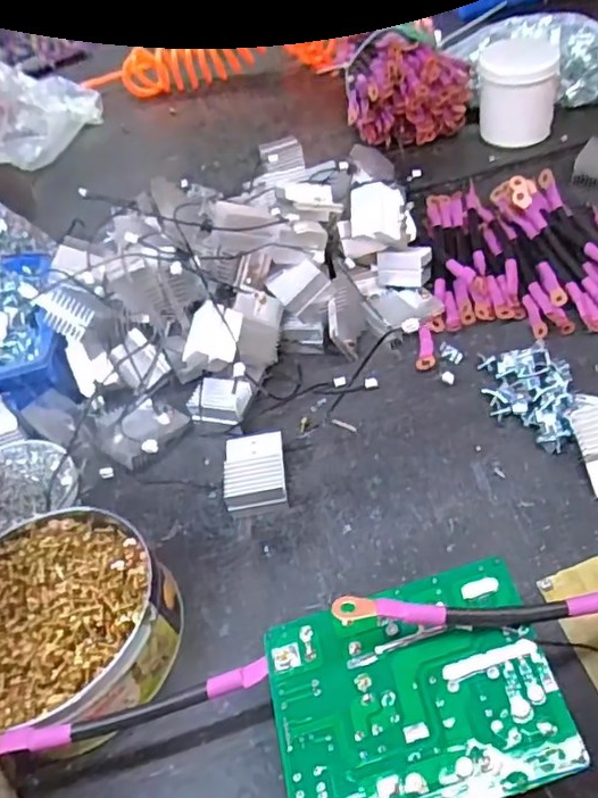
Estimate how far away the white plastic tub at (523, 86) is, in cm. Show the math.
Edges: (518, 37), (518, 149)
True size ~ 14.5 cm
Apparent size = 149 - 37 = 112 px
Focal length ~ 660 px
Distance from the camera = focal length * true size / apparent size = 660 * 14.5 / 112 = 85.4 cm
